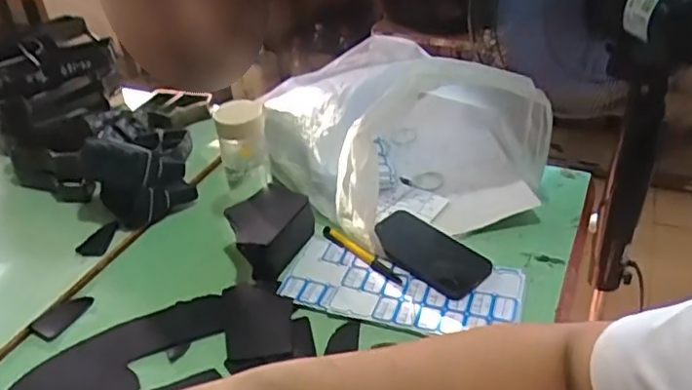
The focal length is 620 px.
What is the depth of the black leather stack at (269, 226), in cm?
75.7
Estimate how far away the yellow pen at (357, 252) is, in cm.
75.9
